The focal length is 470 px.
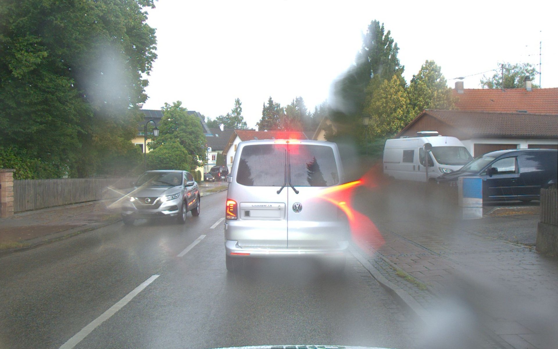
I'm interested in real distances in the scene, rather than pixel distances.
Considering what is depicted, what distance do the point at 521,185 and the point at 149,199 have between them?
38.1 ft

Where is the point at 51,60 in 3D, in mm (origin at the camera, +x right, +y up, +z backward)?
(-7608, 3458, -15371)

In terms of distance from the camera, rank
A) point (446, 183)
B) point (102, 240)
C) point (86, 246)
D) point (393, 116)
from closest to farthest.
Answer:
1. point (86, 246)
2. point (102, 240)
3. point (446, 183)
4. point (393, 116)

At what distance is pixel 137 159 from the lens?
4159 centimetres

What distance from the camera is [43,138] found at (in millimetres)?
16040

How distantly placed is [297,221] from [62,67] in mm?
15468

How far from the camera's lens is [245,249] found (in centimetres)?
647

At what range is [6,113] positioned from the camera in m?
16.4

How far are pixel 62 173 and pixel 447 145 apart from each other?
15.8m

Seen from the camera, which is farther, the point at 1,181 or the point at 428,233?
the point at 1,181

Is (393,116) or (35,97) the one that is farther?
(393,116)

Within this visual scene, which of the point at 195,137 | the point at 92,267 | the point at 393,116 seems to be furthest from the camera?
the point at 195,137

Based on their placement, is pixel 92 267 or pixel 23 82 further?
pixel 23 82

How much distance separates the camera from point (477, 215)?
13.8m

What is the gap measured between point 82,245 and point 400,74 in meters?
26.3

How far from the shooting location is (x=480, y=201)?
13.9 m

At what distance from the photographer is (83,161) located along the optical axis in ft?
82.6

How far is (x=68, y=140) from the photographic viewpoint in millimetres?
18937

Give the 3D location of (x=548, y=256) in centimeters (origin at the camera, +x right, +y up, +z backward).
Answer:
(445, -135, -788)

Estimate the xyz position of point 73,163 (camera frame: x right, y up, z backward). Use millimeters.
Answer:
(-9001, 346, -20073)

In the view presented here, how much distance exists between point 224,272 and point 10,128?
11.7m

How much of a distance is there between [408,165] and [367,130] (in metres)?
7.48

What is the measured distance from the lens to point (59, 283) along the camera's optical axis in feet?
21.2
